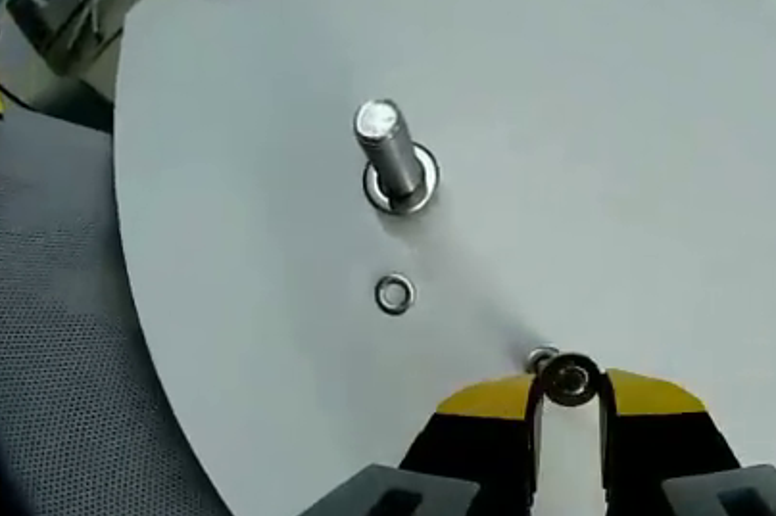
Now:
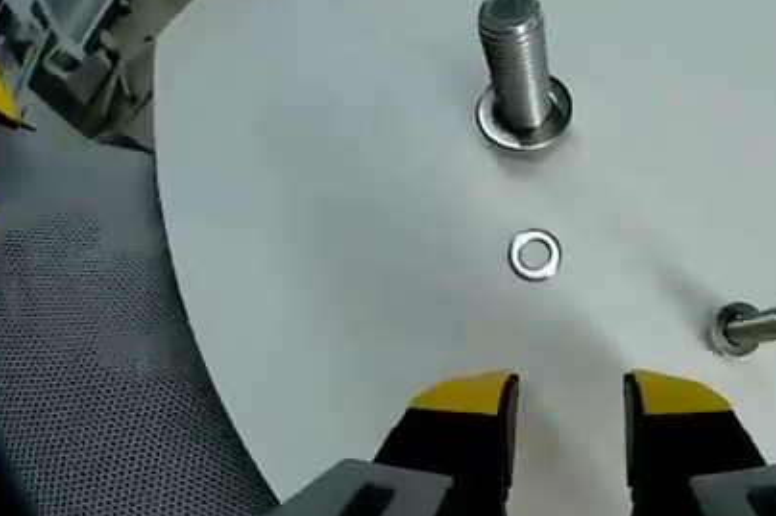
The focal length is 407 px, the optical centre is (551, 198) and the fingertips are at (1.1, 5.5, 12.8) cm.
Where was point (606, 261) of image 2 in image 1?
[450, 310]
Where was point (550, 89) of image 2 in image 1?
[426, 161]
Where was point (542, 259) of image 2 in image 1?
[401, 298]
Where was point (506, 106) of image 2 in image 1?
[382, 177]
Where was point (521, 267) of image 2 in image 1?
[384, 302]
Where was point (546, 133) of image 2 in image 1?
[413, 201]
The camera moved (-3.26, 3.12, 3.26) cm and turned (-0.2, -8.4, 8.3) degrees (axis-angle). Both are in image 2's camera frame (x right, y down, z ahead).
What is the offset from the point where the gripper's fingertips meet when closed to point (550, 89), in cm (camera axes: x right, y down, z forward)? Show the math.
In image 1: (426, 161)
Lens distortion: small
Corrected for the turn = (426, 161) rotated by (0.2, 8.4, -8.3) degrees = (485, 174)
Shift in y = 174 - 89 = 85 px
Pixels from centre = 174 - 198 = -24 px
Depth = (focal length * move down - pixels from centre * move ahead) / shift = (407 * 3.12 - (-24) * 3.26) / 85 = (1269.84 - (-78.24)) / 85 = 1348.08 / 85 = 15.9 cm
Right of the camera: about -0.1 cm
Down from the camera: about -4.4 cm
From the fingertips = (right, down, depth) - fingertips = (-0.1, -4.4, 15.9) - (1.1, 5.5, 12.8) = (-1.2, -9.9, 3.1) cm
Is that point where the fingertips would close? no
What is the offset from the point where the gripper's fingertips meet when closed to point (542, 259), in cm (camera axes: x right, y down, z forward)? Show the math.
In image 1: (401, 298)
Lens distortion: too large to triangulate
Estimated depth: about 14.8 cm
Right of the camera = (x - centre x) * depth / focal length = (542 - 551) * 14.8 / 407 = -0.3 cm
Down from the camera = (y - centre y) * depth / focal length = (259 - 198) * 14.8 / 407 = 2.2 cm
From the fingertips = (right, down, depth) - fingertips = (-0.3, 2.2, 14.8) - (1.1, 5.5, 12.8) = (-1.4, -3.3, 2.0) cm
Is that point where the fingertips would close? no
